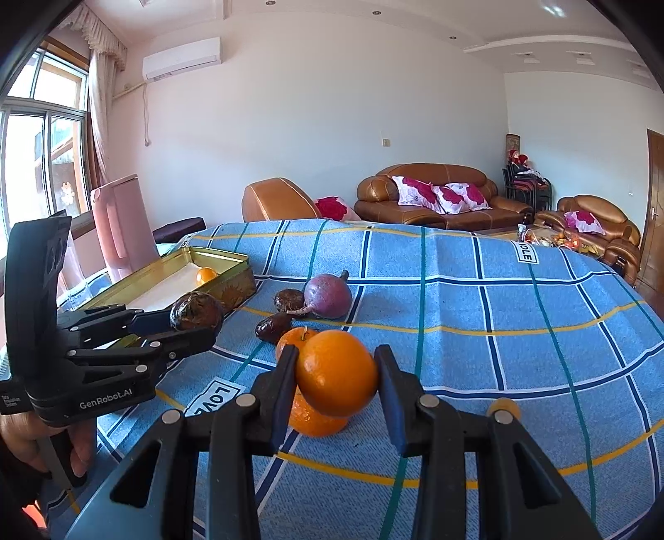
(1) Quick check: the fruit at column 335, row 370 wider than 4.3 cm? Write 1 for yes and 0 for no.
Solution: 0
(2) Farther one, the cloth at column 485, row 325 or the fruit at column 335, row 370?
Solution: cloth
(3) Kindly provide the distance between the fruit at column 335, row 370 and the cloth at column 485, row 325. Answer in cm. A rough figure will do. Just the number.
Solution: 21
